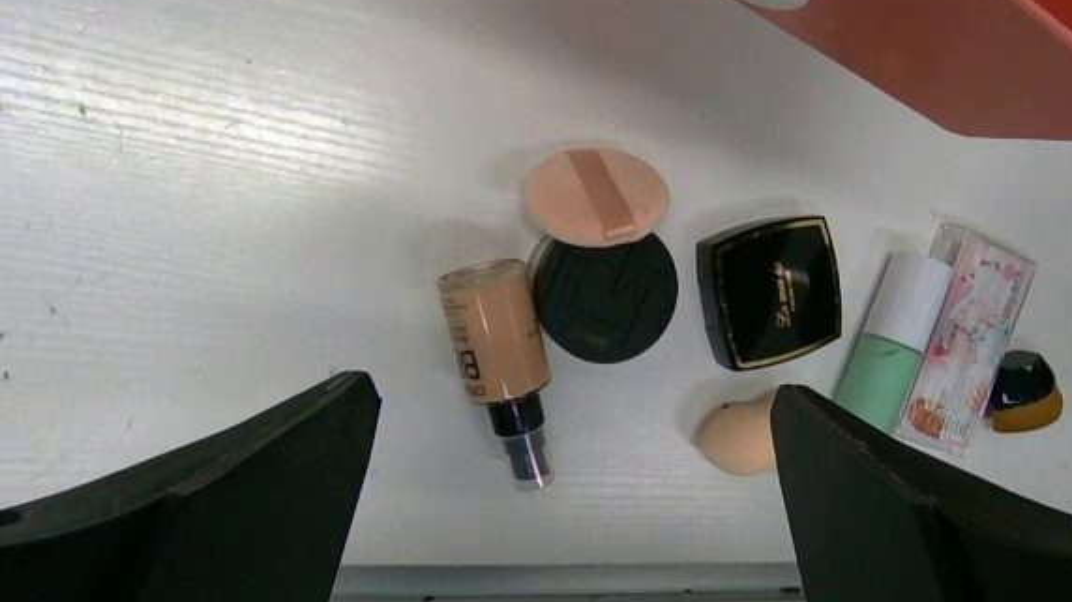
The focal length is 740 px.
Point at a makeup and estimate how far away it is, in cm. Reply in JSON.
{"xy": [484, 295], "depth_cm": 28.5}
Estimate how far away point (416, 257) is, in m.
0.306
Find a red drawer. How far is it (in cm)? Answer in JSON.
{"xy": [947, 27], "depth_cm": 15.2}
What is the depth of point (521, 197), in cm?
31.6
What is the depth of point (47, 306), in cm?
26.6
